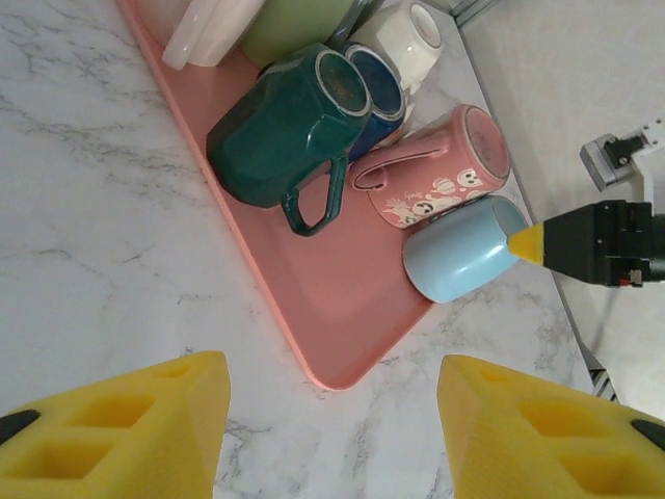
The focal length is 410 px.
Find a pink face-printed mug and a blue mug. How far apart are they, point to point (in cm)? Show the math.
Pink face-printed mug: pixel (453, 161), depth ≈ 35.2 cm
Blue mug: pixel (458, 254), depth ≈ 37.9 cm
Difference in the image plane ≈ 8.2 cm
Depth difference = 37.9 - 35.2 = 2.7 cm
Total distance = sqrt(difference in the image plane^2 + depth difference^2) = sqrt(8.2^2 + 2.7^2) = 8.6 cm
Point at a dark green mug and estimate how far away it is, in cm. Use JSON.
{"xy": [301, 119], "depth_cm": 25.1}
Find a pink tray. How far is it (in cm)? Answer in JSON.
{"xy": [340, 293], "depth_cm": 35.6}
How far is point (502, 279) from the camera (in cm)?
56.8
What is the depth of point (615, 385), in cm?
72.4
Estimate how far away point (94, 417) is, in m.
0.068
